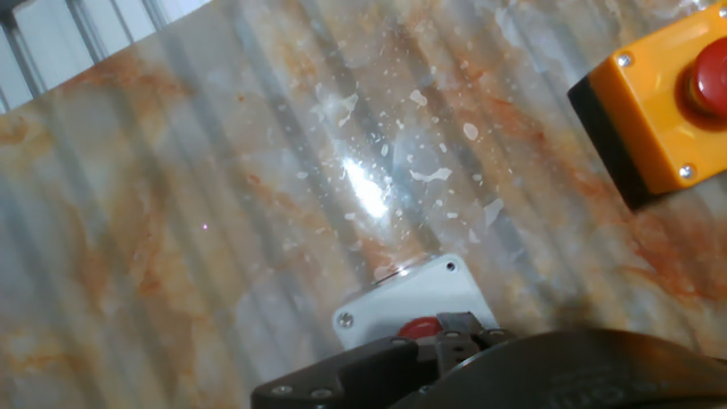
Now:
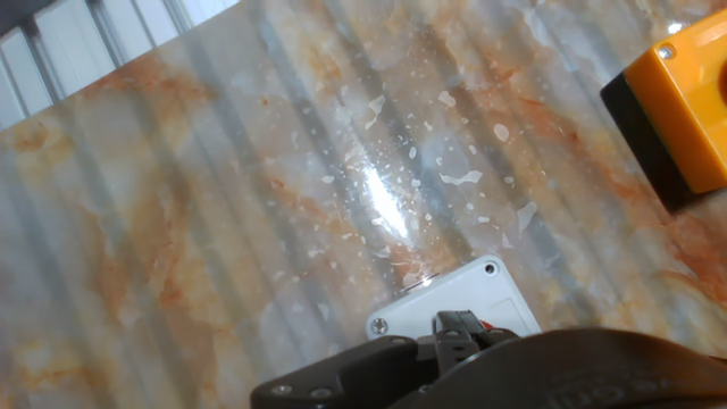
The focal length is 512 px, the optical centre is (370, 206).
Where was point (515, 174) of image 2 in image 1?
[483, 172]
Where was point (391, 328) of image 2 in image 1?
[356, 322]
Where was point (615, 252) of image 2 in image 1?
[576, 248]
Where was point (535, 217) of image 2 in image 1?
[501, 213]
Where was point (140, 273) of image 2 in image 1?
[120, 264]
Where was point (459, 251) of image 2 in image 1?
[428, 246]
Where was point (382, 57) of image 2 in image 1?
[356, 55]
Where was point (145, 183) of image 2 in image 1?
[125, 177]
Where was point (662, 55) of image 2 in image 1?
[621, 62]
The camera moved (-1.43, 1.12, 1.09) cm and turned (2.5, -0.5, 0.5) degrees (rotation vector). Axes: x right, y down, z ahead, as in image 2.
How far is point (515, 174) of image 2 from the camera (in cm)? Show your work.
In image 1: (483, 172)
Lens distortion: small
Without the rotation = (483, 172) rotated by (-2.5, 0.5, -0.5) degrees = (487, 193)
Shift in x = 487 − 515 = -28 px
Pixels from centre = 487 − 370 = 117 px
Depth = (focal length × move right − pixels from centre × move ahead) / shift = (512 × (-1.43) − 117 × 1.09) / (-28) = (-732.16 − 127.53) / (-28) = -859.69 / (-28) = 30.7 cm
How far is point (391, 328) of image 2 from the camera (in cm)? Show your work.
In image 1: (356, 322)
Lens distortion: small
Without the rotation = (356, 322) rotated by (-2.5, 0.5, -0.5) degrees = (361, 346)
Shift in x = 361 − 391 = -30 px
Pixels from centre = 361 − 370 = -9 px
Depth = (focal length × move right − pixels from centre × move ahead) / shift = (512 × (-1.43) − (-9) × 1.09) / (-30) = (-732.16 − (-9.81)) / (-30) = -722.35 / (-30) = 24.1 cm
